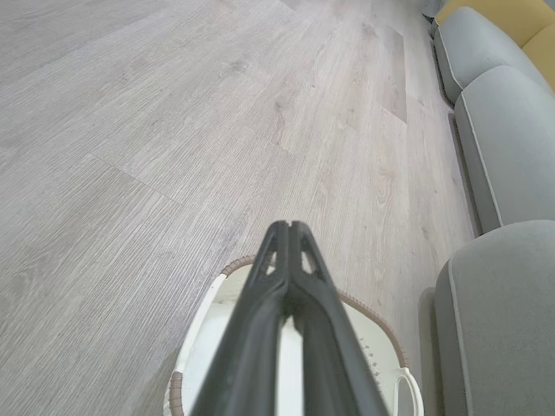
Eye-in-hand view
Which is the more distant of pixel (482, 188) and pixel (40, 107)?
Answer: pixel (482, 188)
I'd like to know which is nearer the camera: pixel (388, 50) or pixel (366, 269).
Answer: pixel (366, 269)
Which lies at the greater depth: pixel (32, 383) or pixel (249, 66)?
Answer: pixel (249, 66)
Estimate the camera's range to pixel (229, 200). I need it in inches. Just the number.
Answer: 26.7
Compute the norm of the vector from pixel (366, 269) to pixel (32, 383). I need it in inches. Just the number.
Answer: 24.0
